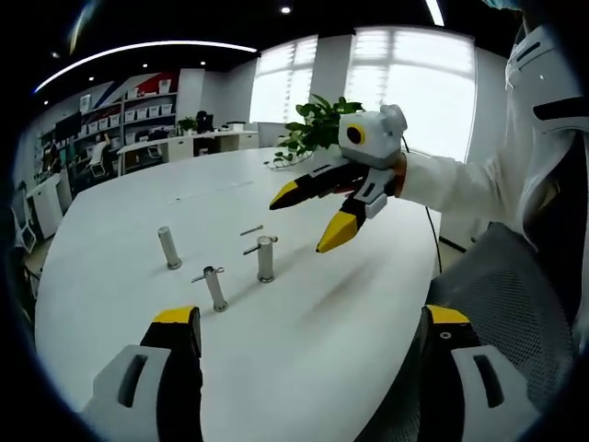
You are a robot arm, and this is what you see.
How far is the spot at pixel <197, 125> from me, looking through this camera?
From the viewpoint of this photo, the spot at pixel <197, 125> is 2.672 meters away.
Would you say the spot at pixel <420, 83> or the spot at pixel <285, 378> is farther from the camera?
When the spot at pixel <420, 83> and the spot at pixel <285, 378> are compared by camera distance, the farther is the spot at pixel <420, 83>.
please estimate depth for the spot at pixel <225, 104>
From the lens, the spot at pixel <225, 104> is about 4.230 meters away.
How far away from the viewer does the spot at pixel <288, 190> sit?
The depth at the spot at pixel <288, 190> is 0.255 meters.
